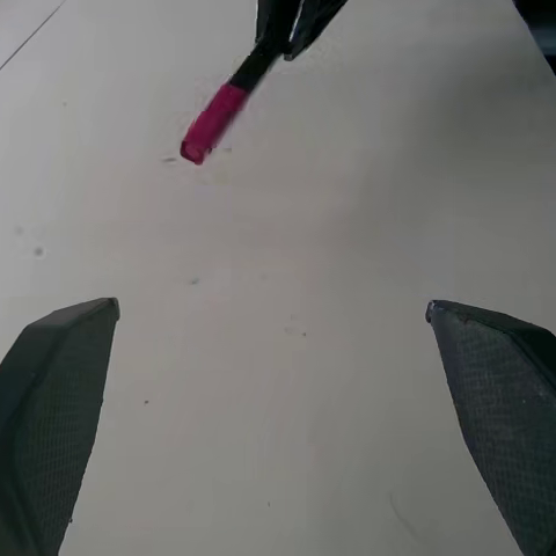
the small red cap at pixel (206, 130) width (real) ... 0.011 metres
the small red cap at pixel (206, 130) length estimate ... 0.032 metres
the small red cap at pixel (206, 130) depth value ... 0.166 metres
